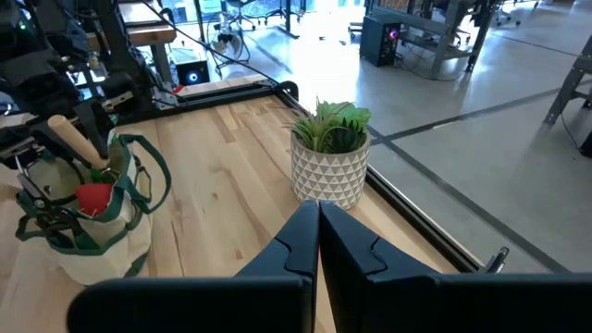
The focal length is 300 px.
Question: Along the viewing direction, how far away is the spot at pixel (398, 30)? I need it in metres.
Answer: 3.33

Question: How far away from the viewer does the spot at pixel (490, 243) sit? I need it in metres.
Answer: 1.53

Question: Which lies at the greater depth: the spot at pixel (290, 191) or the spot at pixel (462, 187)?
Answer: spot at pixel (462, 187)

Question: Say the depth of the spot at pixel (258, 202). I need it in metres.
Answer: 0.54

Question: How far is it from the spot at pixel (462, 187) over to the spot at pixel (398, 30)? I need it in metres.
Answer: 2.19

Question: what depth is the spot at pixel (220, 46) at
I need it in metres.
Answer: 3.37

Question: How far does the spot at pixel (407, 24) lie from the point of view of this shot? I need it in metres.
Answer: 3.24

